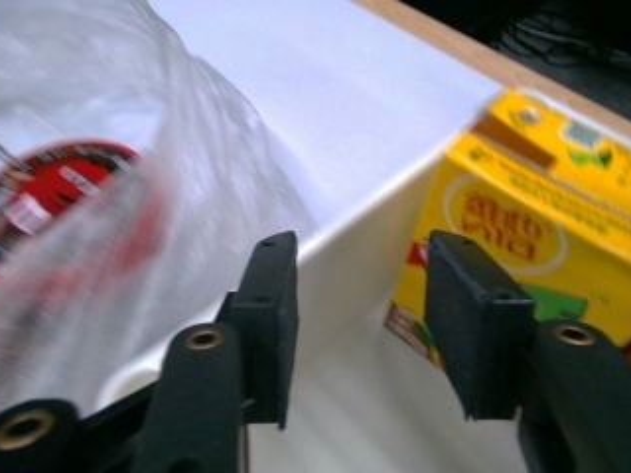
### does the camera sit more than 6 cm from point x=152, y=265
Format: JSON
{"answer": true}

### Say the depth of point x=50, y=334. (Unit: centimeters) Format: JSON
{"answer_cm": 11.9}

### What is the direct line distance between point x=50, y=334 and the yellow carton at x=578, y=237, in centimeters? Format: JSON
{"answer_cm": 13.9}

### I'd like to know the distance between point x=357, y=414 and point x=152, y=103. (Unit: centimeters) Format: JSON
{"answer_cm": 24.0}

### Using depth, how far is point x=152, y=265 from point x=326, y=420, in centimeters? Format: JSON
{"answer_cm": 9.5}

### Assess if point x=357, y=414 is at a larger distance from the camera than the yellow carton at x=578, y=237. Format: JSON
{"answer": true}

